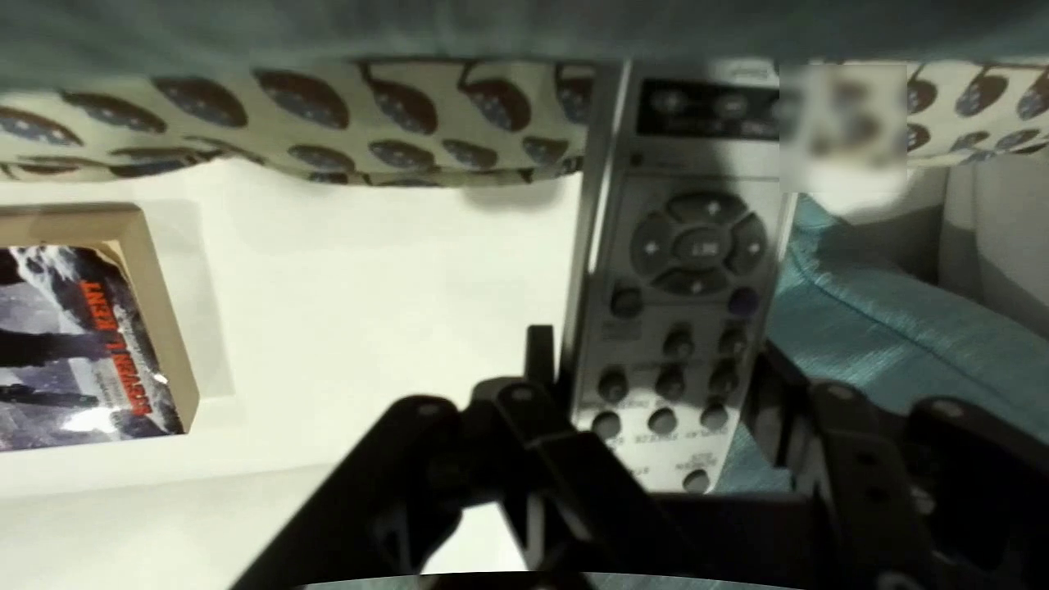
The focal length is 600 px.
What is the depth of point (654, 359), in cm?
13.9
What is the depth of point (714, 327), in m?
0.14
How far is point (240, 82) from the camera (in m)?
0.13
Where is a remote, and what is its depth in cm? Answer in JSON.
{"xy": [686, 211], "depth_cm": 12.5}
